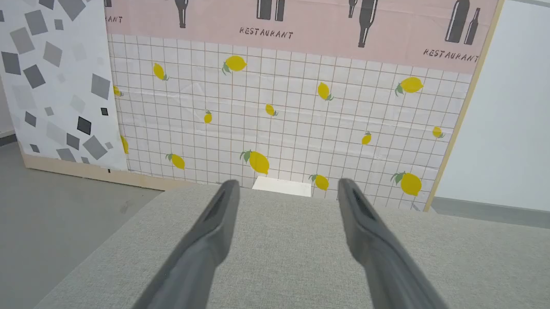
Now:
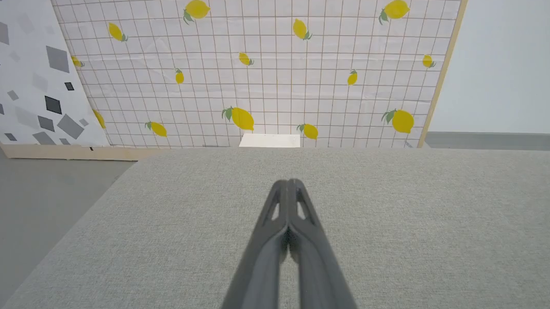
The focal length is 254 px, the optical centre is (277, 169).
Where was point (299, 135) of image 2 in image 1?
[310, 184]
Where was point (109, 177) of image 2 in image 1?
[120, 201]
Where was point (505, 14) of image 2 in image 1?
[509, 98]
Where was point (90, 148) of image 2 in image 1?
[108, 170]
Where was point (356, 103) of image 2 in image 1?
[368, 162]
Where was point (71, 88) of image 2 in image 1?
[106, 113]
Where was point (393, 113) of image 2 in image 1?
[401, 175]
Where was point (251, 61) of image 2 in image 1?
[275, 112]
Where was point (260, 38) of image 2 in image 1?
[286, 94]
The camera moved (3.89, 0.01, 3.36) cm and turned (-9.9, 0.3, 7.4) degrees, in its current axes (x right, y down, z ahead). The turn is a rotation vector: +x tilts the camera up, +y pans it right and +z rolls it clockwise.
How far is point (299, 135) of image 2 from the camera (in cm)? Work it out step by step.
Match in image 1: (310, 184)
Lens distortion: small
Corrected for the turn = (310, 184) rotated by (9.9, -0.3, -7.4) degrees = (308, 136)
Parallax in x = 308 - 299 = 9 px, too small to triangulate
Depth by eye: about 97.2 cm
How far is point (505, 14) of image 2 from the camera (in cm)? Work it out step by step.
Match in image 1: (509, 98)
Lens distortion: too large to triangulate
Depth by eye: about 85.1 cm
